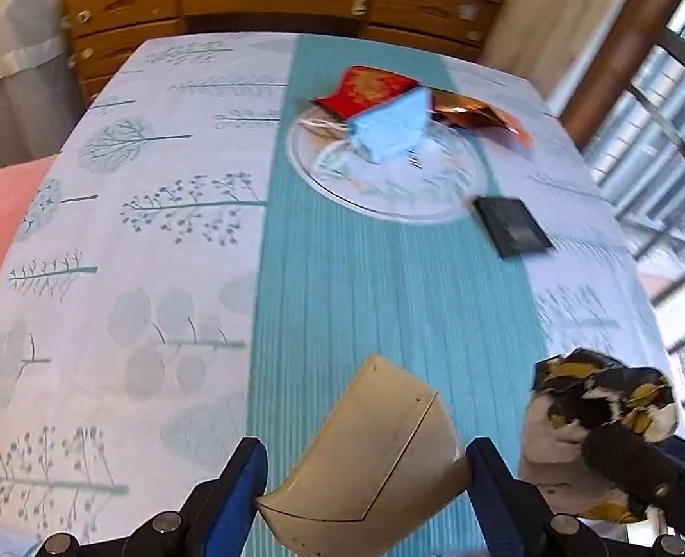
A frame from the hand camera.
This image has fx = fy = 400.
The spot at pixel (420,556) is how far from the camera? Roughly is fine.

8 in

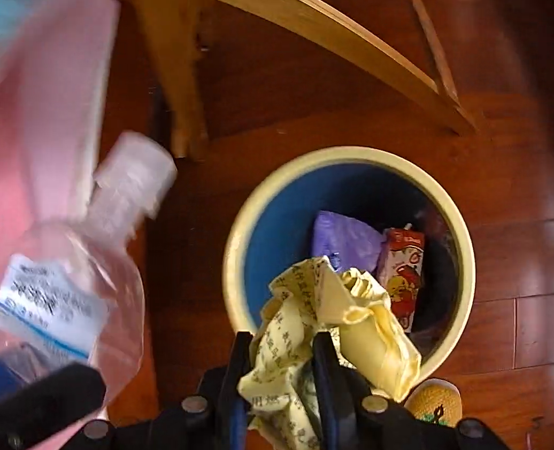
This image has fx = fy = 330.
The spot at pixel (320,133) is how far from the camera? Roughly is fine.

22 in

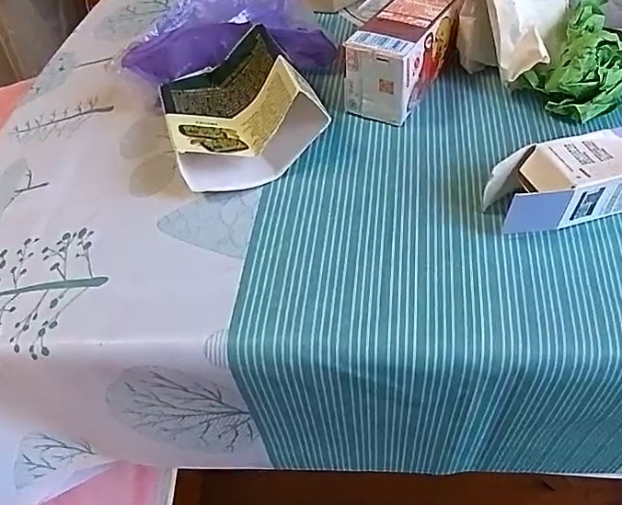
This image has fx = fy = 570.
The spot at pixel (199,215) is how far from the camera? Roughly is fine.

12 in

